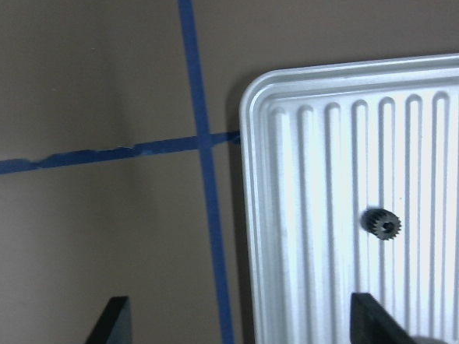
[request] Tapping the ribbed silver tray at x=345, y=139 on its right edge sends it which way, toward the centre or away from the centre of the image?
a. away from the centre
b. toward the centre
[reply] b
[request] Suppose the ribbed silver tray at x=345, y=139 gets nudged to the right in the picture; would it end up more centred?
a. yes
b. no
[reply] b
